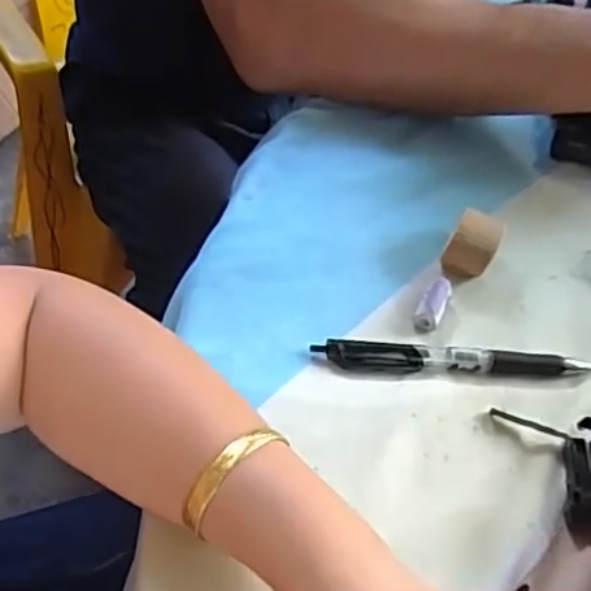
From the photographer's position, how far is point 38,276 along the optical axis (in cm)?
35.0

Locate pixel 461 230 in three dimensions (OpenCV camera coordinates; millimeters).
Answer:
(90, -34, 437)

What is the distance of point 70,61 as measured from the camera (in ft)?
3.288

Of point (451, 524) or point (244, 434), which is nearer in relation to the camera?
point (244, 434)

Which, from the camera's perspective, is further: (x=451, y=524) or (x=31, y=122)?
(x=31, y=122)

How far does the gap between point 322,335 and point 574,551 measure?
6.15 inches

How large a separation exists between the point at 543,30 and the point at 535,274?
0.465 ft

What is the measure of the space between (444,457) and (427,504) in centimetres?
2.9

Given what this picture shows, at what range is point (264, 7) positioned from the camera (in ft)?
1.673

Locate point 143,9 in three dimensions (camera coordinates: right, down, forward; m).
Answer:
(-0.186, -0.335, 0.902)

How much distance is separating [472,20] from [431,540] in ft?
1.014

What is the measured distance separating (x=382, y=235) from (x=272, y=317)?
9.4cm

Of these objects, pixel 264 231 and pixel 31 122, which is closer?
pixel 264 231

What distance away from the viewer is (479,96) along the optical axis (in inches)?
20.11

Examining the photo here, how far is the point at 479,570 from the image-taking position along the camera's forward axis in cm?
33.2

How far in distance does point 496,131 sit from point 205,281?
239mm

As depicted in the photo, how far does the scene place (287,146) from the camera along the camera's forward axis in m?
0.510

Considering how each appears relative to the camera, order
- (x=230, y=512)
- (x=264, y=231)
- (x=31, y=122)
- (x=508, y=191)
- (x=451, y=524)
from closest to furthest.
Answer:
(x=230, y=512) → (x=451, y=524) → (x=264, y=231) → (x=508, y=191) → (x=31, y=122)

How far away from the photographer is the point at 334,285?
42.7 cm

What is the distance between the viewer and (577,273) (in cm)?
46.6

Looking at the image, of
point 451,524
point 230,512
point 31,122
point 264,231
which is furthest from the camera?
point 31,122

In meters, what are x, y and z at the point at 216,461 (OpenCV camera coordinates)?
(-0.032, 0.066, 0.284)

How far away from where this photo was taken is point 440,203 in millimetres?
479
